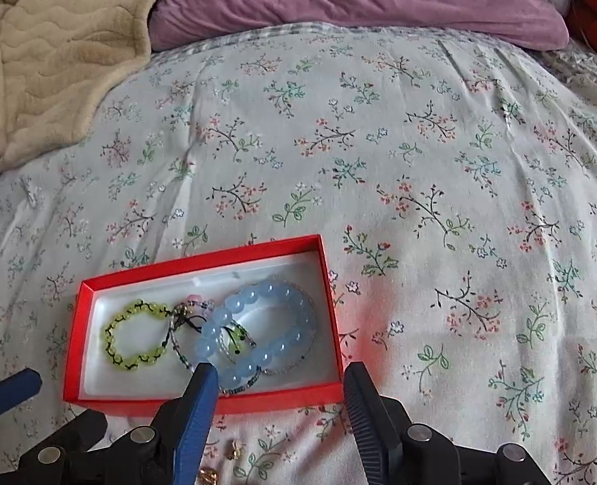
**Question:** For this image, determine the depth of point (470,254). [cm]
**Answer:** roughly 23.8cm

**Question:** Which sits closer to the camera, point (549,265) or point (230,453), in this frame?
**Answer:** point (230,453)

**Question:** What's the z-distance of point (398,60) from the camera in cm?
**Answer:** roughly 35.3cm

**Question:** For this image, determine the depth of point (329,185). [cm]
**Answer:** roughly 29.3cm

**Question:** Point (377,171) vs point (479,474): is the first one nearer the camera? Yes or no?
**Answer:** no

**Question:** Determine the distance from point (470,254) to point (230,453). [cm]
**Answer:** roughly 23.1cm

